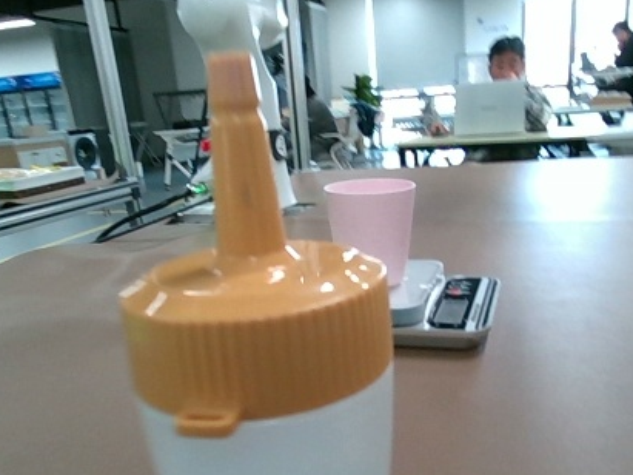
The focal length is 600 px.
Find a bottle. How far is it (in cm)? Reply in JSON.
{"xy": [259, 335], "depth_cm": 9.0}
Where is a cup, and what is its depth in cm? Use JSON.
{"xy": [371, 212], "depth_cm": 46.7}
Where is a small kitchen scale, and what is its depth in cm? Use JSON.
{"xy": [439, 312], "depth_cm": 49.0}
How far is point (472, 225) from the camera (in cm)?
88.2
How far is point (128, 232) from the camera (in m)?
1.02
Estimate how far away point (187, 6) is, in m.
0.91
